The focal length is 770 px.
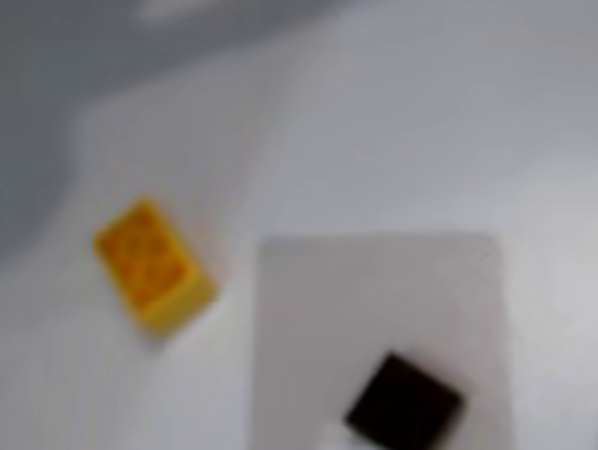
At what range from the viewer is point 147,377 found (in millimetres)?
175

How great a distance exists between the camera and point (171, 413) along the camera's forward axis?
17.0 cm

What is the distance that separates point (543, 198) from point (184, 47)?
101 mm

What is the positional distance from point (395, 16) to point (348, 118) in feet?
0.091

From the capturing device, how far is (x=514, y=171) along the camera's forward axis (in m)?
0.165

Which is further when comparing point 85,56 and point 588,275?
point 85,56

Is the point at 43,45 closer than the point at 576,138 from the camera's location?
No

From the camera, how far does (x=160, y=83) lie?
0.206 metres

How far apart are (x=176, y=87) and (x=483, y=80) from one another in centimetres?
7.9

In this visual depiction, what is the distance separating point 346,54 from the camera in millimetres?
189

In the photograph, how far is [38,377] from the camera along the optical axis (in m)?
0.184

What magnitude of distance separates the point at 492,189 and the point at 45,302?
0.358 ft

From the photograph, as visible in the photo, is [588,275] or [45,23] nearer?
[588,275]

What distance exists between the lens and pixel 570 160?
162 mm

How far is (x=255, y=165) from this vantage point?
0.189 meters

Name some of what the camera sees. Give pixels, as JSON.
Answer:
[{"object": "yellow brick", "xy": [151, 264]}]

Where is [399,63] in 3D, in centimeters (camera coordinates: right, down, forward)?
(2.4, -3.8, 18.4)

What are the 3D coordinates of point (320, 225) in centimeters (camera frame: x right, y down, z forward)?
(0.5, 0.0, 17.7)
